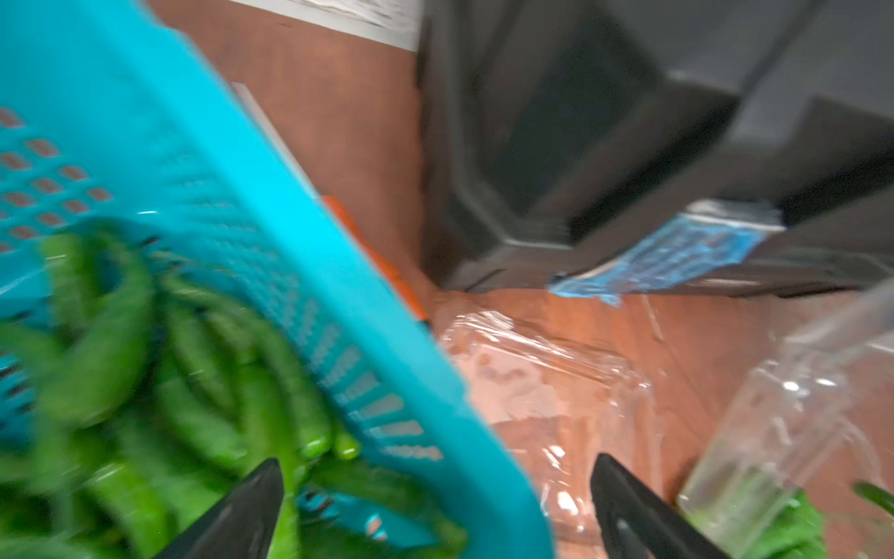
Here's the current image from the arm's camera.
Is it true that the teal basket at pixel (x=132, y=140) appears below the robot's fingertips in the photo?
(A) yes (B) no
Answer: B
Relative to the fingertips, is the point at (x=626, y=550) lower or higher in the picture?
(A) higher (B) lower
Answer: B
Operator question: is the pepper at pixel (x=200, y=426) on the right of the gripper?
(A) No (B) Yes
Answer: A
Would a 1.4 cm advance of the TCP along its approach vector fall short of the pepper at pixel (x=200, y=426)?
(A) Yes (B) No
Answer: A
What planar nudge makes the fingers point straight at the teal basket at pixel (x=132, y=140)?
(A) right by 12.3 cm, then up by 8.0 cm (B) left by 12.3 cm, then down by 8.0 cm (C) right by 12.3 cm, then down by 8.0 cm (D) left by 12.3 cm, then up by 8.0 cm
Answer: D
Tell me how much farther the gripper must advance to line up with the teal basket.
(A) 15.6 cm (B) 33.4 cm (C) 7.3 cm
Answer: C
